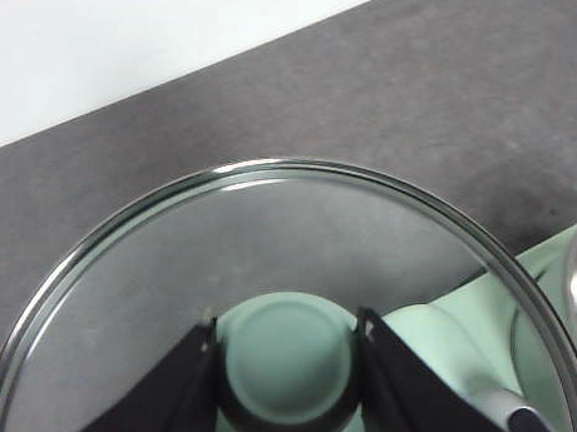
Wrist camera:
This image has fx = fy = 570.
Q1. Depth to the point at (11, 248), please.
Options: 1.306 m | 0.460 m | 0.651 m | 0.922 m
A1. 0.460 m

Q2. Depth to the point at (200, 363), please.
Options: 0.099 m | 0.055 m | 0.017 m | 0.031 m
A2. 0.099 m

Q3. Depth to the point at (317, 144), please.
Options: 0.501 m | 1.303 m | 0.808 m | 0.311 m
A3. 0.501 m

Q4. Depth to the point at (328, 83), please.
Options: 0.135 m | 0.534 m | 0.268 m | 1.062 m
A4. 0.534 m

